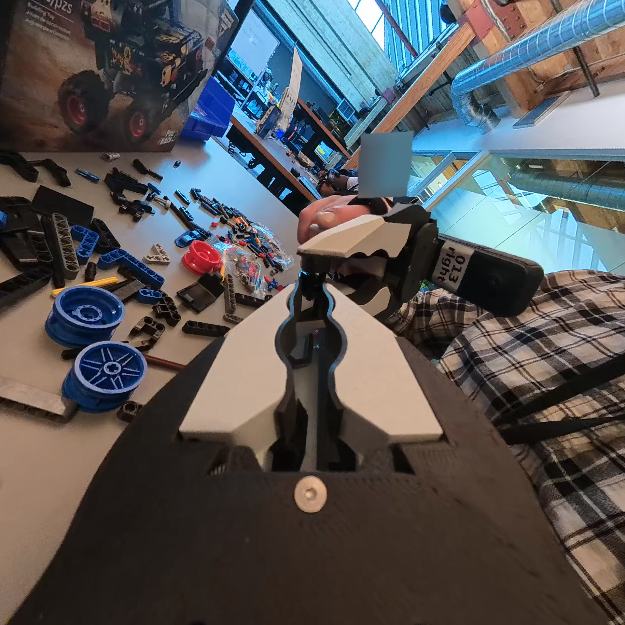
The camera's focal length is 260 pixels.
### How much distance separates the camera from the surface at column 205, row 29? Answer in a sentence.
The surface at column 205, row 29 sits 28.8 cm from the camera.

### How much distance separates the camera from the surface at column 540, row 338? Answer in a sentence.
The surface at column 540, row 338 sits 29.4 cm from the camera.

### How much distance separates the camera from the surface at column 253, row 148? Answer in a sentence.
The surface at column 253, row 148 sits 160.6 cm from the camera.

### How much distance separates the camera from the surface at column 463, row 144? Answer in a sentence.
The surface at column 463, row 144 sits 435.6 cm from the camera.

### How much distance separates the camera from the surface at column 541, row 143? Answer in a sentence.
The surface at column 541, row 143 sits 281.5 cm from the camera.

### How much distance separates the camera from the surface at column 3, row 322? Answer in a sentence.
The surface at column 3, row 322 sits 13.0 cm from the camera.

